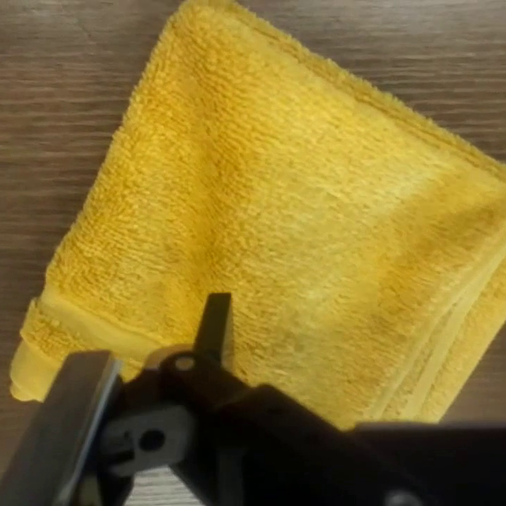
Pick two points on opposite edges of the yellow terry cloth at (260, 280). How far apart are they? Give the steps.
True size ≈ 17.2 cm
Endpoints: (95, 182), (454, 395)
Apparent size = √((454 − 95)² + (395 − 182)²) = 417 px
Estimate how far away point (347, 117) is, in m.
0.189
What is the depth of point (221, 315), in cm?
14.0
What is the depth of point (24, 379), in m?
0.209
